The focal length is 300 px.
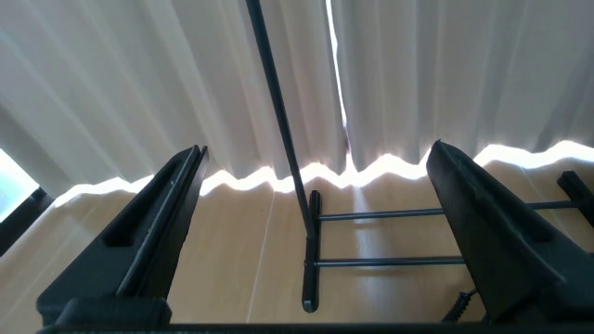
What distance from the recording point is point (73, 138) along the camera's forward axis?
124.6 cm

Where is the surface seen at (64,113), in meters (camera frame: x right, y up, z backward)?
(-0.863, 0.189, -1.150)

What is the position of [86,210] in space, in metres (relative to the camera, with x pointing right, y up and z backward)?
(-0.929, -0.208, -1.367)

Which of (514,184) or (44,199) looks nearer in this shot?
(514,184)

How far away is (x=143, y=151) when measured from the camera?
1.235 m

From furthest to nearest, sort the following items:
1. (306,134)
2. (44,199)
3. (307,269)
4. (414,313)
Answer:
(44,199), (306,134), (307,269), (414,313)

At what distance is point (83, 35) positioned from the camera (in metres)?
0.911

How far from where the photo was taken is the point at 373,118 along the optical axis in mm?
996

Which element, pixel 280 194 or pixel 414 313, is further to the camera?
pixel 280 194

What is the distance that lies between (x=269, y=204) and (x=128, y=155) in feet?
2.090

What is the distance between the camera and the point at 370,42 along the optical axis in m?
0.838

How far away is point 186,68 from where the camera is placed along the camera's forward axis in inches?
37.21

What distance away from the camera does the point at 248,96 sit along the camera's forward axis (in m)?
0.992

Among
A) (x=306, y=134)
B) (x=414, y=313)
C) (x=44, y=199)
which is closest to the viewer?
(x=414, y=313)

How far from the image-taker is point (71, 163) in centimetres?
136.8

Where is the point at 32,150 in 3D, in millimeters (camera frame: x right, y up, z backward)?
(-1127, 56, -1314)

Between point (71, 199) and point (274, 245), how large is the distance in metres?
1.089

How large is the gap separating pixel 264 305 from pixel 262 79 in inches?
25.87

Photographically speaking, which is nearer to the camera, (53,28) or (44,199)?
(53,28)

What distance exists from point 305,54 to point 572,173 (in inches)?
34.05

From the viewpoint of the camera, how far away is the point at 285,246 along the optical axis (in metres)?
0.986

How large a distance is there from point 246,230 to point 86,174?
2.899 ft

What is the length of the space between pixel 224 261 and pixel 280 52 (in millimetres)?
680
